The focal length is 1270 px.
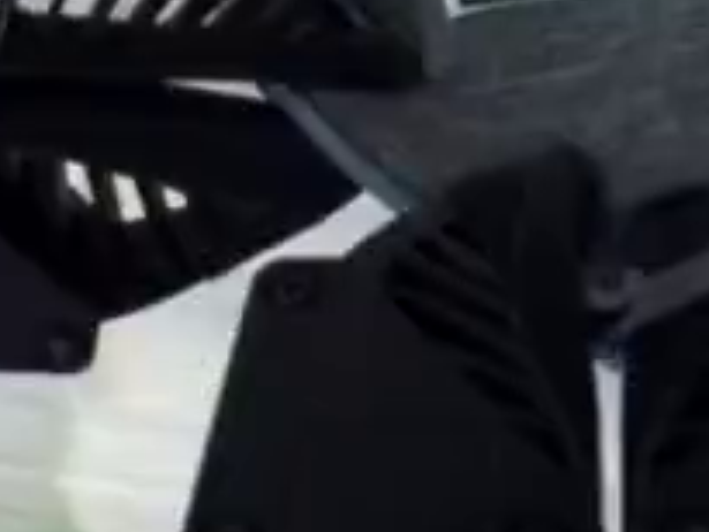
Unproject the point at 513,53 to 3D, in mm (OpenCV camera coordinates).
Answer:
(27, -36, 213)

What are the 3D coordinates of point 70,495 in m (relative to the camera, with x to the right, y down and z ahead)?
(-0.087, 0.072, 0.442)

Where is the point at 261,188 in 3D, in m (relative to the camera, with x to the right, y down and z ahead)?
(-0.015, -0.013, 0.220)

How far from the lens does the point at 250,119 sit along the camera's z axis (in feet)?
0.722

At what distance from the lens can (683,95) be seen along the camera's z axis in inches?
7.99

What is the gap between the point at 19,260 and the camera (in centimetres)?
20.5

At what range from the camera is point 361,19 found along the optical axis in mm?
216

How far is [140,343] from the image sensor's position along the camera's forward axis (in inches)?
15.54

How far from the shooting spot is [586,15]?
21.0cm

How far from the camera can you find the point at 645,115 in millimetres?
203

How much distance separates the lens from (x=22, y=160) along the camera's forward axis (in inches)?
8.22

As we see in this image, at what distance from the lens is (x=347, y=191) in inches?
8.94
